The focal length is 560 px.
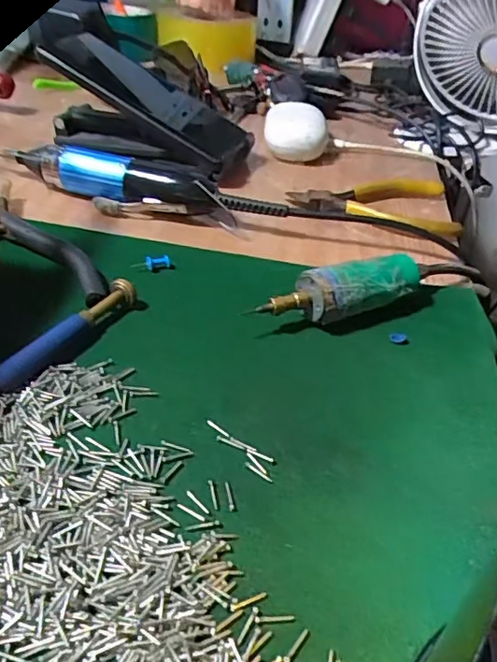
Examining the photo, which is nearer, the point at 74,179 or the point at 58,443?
the point at 58,443

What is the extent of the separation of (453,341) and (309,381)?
3.40 inches

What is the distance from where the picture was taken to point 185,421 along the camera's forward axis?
0.236 metres

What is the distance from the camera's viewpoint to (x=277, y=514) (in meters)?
0.206

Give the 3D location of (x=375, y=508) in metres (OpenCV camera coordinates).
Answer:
(0.047, 0.066, 0.213)

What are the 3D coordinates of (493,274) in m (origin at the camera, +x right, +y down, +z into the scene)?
(0.591, -0.136, 1.373)

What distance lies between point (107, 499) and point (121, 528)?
14 mm

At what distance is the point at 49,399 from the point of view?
0.237 meters

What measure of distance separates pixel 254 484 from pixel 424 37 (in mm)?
497

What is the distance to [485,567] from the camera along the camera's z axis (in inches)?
7.69

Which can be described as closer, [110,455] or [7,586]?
[7,586]

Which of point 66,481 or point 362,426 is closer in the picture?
point 66,481

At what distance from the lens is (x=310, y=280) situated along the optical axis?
287 millimetres

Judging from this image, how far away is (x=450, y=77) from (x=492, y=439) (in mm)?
448

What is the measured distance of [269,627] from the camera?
0.565 ft

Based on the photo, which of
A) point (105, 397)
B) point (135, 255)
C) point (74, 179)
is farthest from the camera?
point (74, 179)

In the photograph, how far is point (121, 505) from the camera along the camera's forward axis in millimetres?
199

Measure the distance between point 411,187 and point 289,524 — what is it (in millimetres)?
321

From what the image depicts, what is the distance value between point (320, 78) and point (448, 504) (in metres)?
0.556

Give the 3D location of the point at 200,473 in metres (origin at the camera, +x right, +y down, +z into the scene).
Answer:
(-0.018, 0.054, 0.216)

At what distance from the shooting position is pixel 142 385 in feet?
0.819

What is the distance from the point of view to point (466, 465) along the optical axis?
231 mm

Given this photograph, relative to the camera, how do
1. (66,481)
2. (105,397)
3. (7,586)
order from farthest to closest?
(105,397) → (66,481) → (7,586)
